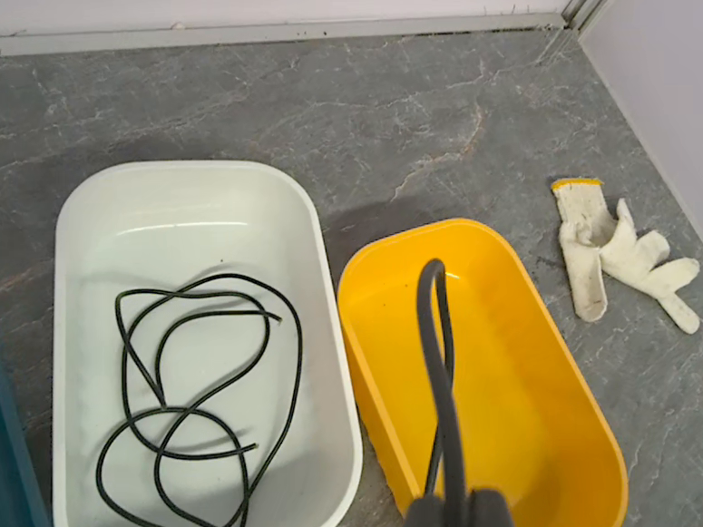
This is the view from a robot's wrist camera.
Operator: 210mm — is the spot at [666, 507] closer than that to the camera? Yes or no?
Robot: no
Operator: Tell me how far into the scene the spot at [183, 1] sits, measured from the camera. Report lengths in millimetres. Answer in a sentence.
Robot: Measured from the camera, the spot at [183, 1] is 578mm away.
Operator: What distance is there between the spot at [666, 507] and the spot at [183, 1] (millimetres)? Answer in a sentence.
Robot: The segment joining the spot at [666, 507] and the spot at [183, 1] has a length of 604mm.
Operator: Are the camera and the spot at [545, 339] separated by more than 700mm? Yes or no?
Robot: no
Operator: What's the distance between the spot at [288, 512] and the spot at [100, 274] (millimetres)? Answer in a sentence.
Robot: Going straight from the spot at [288, 512] to the spot at [100, 274] covers 200mm.
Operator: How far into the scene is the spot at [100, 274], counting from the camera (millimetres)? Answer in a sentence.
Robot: From the lens, the spot at [100, 274] is about 462mm away.
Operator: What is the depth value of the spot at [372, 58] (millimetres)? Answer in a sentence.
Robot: Along the camera's viewing axis, the spot at [372, 58] is 637mm out.
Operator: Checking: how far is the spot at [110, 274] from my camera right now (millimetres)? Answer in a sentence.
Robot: The depth of the spot at [110, 274] is 466mm.
